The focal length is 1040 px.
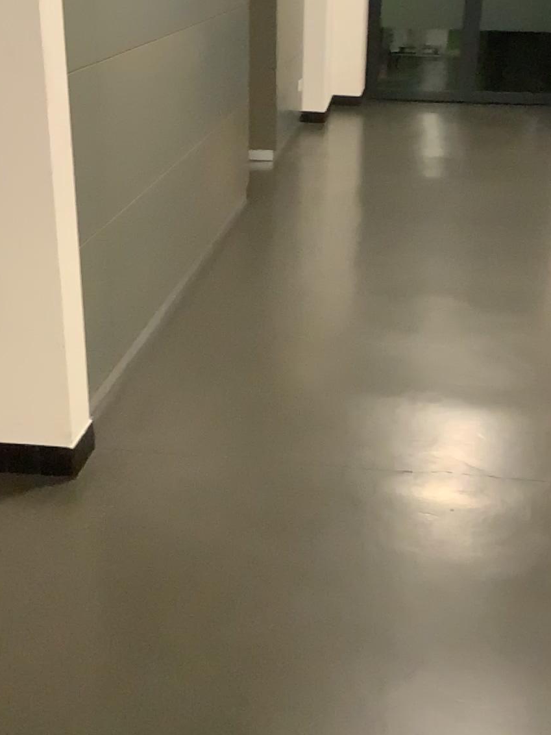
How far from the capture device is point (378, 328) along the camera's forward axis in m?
4.14

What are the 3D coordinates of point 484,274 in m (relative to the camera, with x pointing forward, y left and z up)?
(4.78, -0.97, 0.43)

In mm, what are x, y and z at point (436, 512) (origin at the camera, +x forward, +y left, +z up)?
(2853, -442, -400)

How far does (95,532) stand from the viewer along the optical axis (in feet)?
9.03

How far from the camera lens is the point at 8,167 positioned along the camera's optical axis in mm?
2695

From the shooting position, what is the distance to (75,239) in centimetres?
305

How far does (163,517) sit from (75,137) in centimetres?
113

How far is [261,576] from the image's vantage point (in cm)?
258

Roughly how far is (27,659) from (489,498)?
133cm

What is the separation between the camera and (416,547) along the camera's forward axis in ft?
8.85

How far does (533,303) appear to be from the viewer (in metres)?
4.40

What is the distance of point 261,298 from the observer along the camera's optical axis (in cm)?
446

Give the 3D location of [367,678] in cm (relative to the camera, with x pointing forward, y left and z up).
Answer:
(224, -20, -66)

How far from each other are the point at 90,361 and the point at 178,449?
437 millimetres

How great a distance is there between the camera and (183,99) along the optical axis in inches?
166
